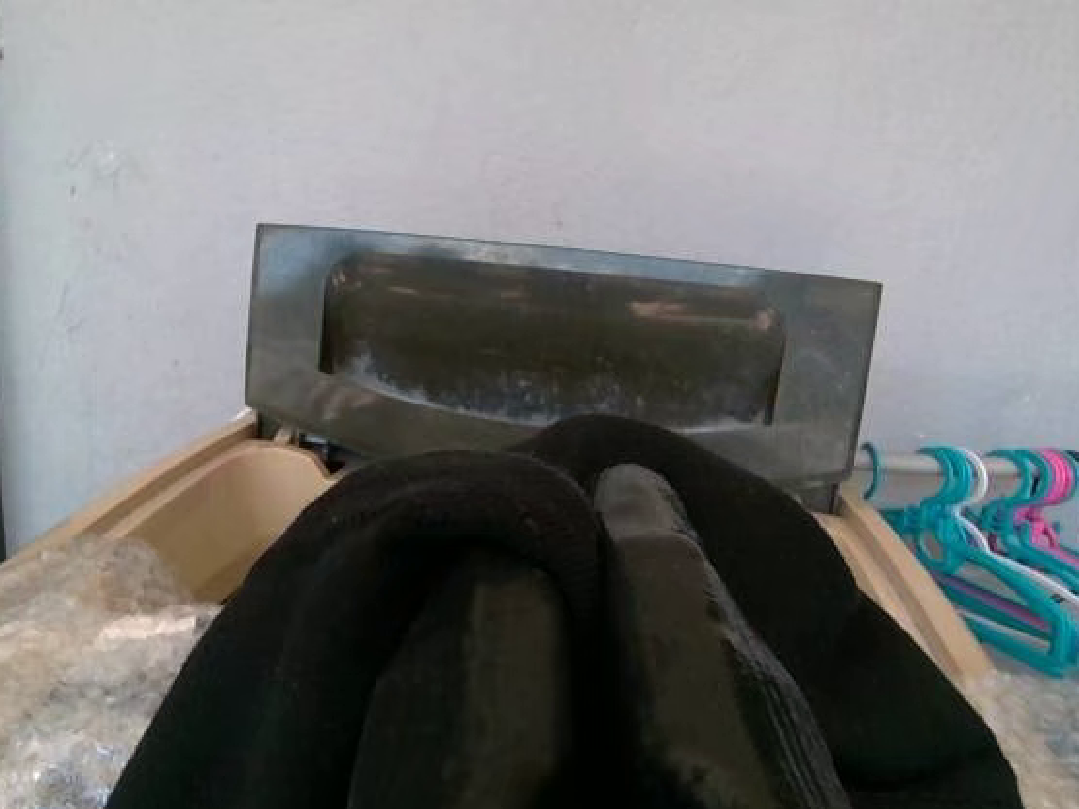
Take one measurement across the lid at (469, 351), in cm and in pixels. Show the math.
Physical span ≈ 42.9 cm
Opposite edges: (251, 328), (863, 394)
Span in the image = sqrt((863 - 251)^2 + (394 - 328)^2) = 616 px
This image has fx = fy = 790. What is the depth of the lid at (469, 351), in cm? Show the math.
Depth = focal length * physical span / span in the image = 790 * 42.9 / 616 = 55.0 cm
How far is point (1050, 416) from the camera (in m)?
0.686
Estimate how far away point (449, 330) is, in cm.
55.9
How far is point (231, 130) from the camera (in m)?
0.737
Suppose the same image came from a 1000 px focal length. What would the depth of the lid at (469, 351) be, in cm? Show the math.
Depth = focal length * physical span / span in the image = 1000 * 42.9 / 616 = 69.6 cm
